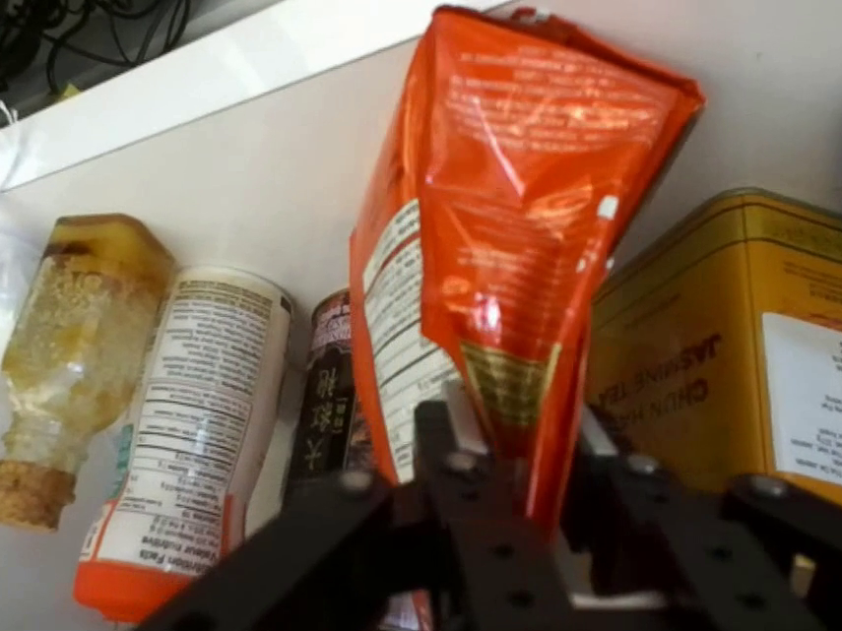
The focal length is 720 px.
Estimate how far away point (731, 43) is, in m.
0.169
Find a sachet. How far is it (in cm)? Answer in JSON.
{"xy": [528, 198], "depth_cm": 15.8}
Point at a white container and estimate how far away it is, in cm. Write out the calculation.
Position in the image: (194, 412)
Endpoints: (134, 430), (258, 474)
Apparent span = sqrt((258 - 134)**2 + (474 - 430)**2) = 132 px
Actual span ~ 4.9 cm
Depth = focal length * actual span / apparent span = 720 * 4.9 / 132 = 26.7 cm
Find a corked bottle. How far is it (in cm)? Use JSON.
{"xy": [74, 336], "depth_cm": 26.2}
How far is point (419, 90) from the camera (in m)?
0.167
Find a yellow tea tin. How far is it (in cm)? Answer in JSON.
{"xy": [686, 325], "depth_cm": 21.4}
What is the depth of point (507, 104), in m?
0.160
